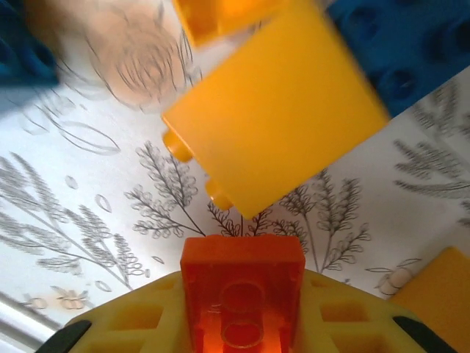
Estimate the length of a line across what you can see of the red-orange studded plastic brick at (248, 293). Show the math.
True size ≈ 3.0 cm
Endpoints: (186, 293), (299, 293)
Size in the image = 299 − 186 = 113 px
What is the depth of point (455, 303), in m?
0.094
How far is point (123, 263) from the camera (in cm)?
11.1
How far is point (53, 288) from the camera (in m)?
0.116
